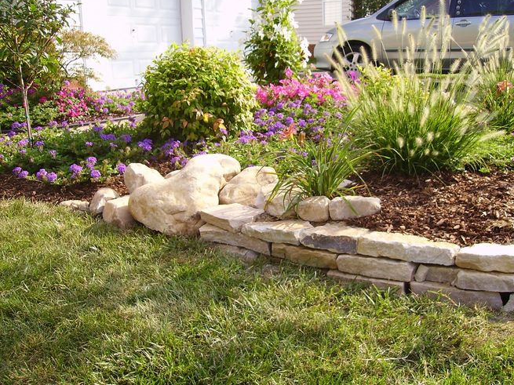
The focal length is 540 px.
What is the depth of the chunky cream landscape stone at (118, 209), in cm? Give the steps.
Endpoints: (127, 195), (127, 229)
Real size ≈ 23.6 cm
Apparent size = 229 - 195 = 34 px
Distance = focal length · real size / apparent size = 540 · 23.6 / 34 = 374.8 cm
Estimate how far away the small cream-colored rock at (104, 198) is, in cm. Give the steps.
Endpoints: (89, 212), (112, 189)
Real size ≈ 24.5 cm
Apparent size = √((112 - 89)² + (212 - 189)²) = 33 px
Distance = focal length · real size / apparent size = 540 · 24.5 / 33 = 400.9 cm
